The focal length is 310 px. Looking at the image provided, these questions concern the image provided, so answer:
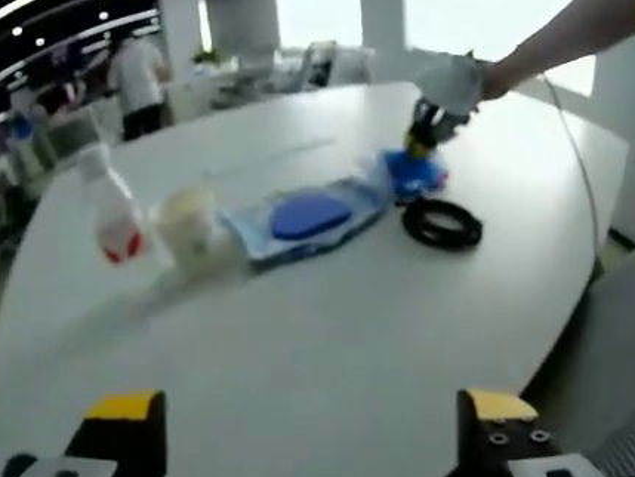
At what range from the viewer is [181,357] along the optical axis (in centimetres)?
25.2

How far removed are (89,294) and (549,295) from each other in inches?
22.08

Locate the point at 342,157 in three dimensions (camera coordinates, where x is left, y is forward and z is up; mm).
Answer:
(-49, 598, 157)

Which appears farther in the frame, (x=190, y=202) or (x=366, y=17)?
(x=366, y=17)

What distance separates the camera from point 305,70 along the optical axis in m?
2.282

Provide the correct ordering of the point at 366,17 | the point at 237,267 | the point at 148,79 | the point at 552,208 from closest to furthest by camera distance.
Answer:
the point at 237,267 < the point at 552,208 < the point at 148,79 < the point at 366,17

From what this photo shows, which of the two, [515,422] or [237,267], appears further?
[237,267]

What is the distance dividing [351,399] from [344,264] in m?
0.159

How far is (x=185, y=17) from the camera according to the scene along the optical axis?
387.9 centimetres

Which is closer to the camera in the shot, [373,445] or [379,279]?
[373,445]

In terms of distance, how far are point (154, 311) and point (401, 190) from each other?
14.43 inches

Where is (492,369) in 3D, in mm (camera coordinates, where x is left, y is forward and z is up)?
(-152, 224, -109)

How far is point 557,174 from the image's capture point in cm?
53.5

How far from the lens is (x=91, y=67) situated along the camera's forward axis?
2108 millimetres

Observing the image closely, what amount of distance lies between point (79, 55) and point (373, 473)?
347.4 centimetres

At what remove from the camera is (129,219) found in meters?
0.261

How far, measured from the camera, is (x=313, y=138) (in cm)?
70.2

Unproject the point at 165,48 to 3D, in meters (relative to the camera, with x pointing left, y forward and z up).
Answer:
(2.453, 4.052, 3.204)

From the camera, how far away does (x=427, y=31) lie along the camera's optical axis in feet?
7.329

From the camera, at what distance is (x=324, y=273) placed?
336mm

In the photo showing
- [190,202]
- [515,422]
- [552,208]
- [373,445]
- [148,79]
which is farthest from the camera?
[148,79]

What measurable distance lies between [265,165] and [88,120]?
1.945m

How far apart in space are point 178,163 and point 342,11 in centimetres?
339.7
